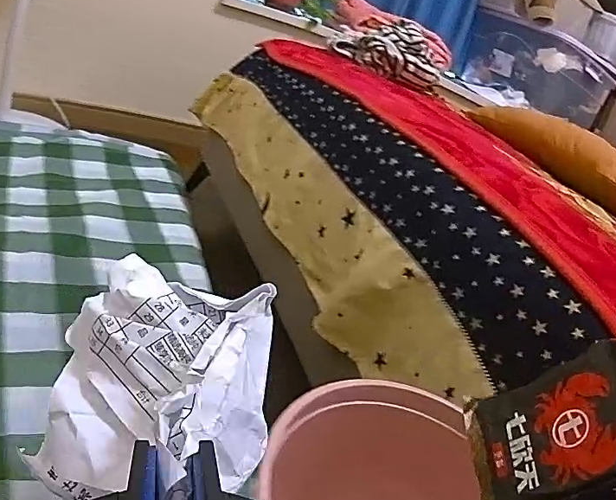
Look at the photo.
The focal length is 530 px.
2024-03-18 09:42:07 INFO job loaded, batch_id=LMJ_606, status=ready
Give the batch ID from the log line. LMJ_606
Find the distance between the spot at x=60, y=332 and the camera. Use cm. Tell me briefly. Approximately 27.1 cm.
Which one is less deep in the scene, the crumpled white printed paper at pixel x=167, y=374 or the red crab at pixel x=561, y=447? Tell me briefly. The crumpled white printed paper.
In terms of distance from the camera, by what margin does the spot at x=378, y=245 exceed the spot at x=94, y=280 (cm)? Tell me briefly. Close to 26.1 cm.
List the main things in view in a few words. crumpled paper, pink bin, black bag, checked bedspread, star-patterned blanket, orange pillow
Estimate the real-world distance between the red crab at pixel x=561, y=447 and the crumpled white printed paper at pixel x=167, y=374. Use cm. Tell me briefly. roughly 16.8 cm
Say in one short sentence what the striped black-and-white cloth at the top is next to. The striped cloth is next to a pink cloth.
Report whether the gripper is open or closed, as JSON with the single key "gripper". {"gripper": "closed"}
